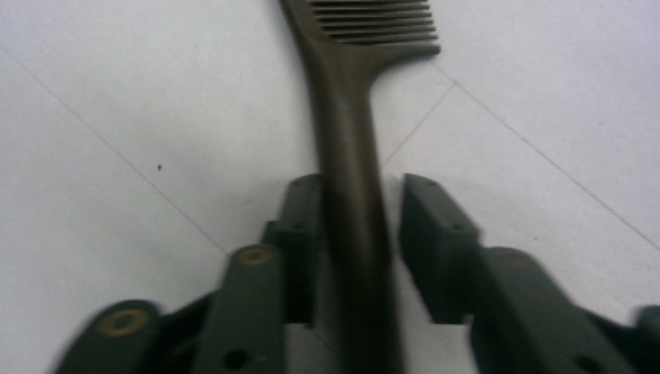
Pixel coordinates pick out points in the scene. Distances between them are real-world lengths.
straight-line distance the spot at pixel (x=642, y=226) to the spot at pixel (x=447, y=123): 69 millimeters
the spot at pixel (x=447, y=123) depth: 111 millimeters
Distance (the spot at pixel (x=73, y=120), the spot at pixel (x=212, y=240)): 64 millimeters
